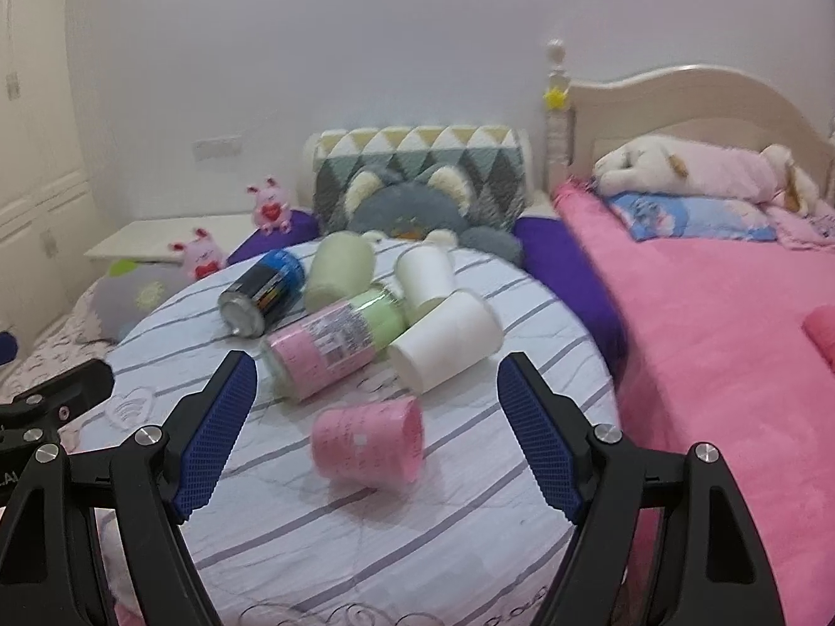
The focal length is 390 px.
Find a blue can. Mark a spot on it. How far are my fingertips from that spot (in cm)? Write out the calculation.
Where the fingertips would meet: pixel (379, 364), depth ~ 12.9 cm
Blue can: pixel (268, 287), depth ~ 41.9 cm
Forward = object depth - fingertip depth = 41.9 - 12.9 = 29.0 cm
Right of the fingertips ~ -12.0 cm
Down from the fingertips ~ -0.3 cm
Straight-line distance = sqrt(forward**2 + right**2 + down**2) = sqrt(29.0**2 + (-12.0)**2 + (-0.3)**2) = 31.4 cm
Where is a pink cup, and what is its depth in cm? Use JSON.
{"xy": [373, 446], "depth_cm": 21.8}
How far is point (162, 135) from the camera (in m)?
1.442
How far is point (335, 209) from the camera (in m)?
1.174
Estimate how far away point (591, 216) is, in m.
0.984
